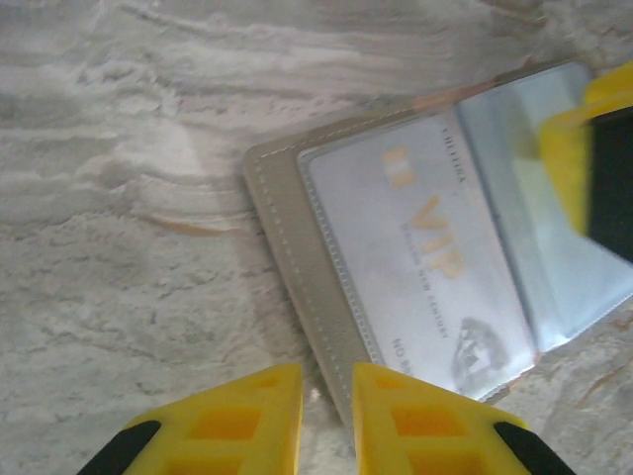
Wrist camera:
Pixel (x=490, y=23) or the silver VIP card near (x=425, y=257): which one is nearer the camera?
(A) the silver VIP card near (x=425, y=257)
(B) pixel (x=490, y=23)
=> (A)
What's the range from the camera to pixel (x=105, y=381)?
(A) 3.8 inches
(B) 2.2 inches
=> (A)
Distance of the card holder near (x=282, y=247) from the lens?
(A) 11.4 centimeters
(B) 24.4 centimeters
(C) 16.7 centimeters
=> (A)
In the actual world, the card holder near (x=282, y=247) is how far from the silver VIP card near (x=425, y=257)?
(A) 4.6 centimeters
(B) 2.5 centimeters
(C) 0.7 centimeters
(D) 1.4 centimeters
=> (A)
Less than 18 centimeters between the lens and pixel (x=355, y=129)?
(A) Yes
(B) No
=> (A)
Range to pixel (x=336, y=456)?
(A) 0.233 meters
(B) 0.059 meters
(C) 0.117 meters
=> (C)
